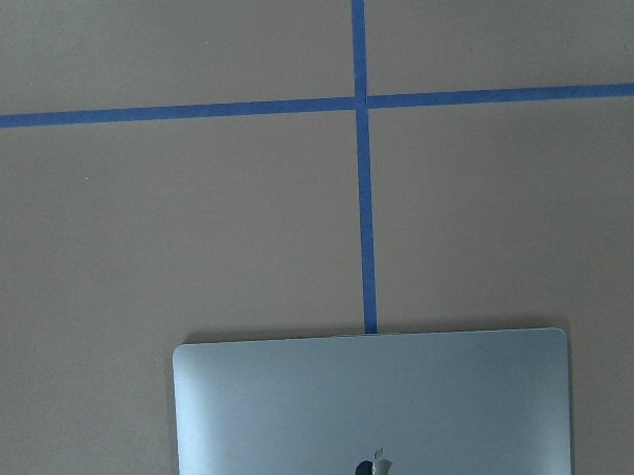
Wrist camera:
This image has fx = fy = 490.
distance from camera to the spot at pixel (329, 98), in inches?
Roughly 15.1 inches.

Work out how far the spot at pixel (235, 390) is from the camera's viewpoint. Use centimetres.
Maybe 38.4 centimetres.

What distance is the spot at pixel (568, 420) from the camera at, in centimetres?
Approximately 37.7 centimetres.

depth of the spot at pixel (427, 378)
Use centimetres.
Around 38.0 centimetres.

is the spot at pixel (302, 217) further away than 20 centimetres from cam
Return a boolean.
true

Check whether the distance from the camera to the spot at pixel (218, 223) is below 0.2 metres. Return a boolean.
false

